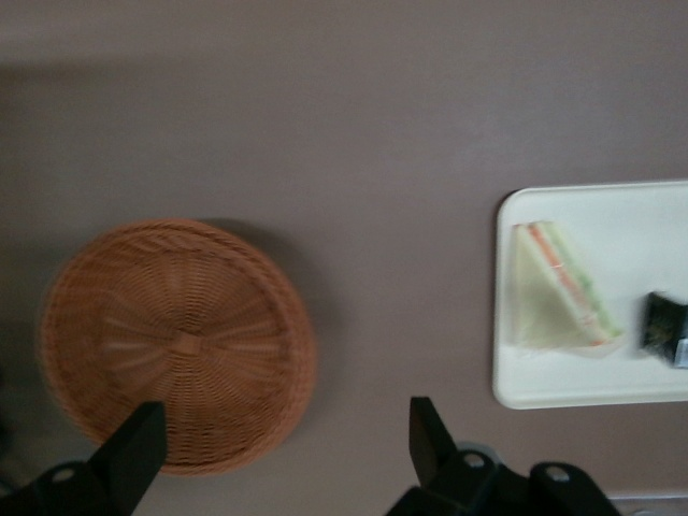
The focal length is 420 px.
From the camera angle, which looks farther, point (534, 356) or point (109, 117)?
point (534, 356)

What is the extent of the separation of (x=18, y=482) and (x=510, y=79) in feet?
2.509

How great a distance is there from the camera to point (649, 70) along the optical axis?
442 millimetres

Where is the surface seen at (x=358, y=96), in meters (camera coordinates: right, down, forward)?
(0.012, -0.179, 0.445)

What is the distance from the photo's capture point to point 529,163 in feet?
1.508

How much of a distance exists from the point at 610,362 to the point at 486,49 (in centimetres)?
39.3

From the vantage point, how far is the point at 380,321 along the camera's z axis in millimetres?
493

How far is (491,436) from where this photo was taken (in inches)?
20.60

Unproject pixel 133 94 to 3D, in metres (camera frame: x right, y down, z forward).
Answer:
(-0.228, -0.181, 0.443)

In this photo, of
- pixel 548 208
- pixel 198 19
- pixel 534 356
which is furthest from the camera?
pixel 534 356

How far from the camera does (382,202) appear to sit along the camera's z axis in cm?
46.7

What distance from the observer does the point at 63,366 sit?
46.0 centimetres

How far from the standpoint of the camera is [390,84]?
443mm

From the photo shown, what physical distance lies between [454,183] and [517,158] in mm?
74

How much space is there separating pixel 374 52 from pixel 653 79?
29.9cm

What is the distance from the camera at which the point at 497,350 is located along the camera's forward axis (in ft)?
1.641

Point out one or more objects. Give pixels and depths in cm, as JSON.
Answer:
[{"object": "tray", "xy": [602, 387], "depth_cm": 51.0}, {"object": "small dark packet", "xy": [667, 329], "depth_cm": 46.1}]
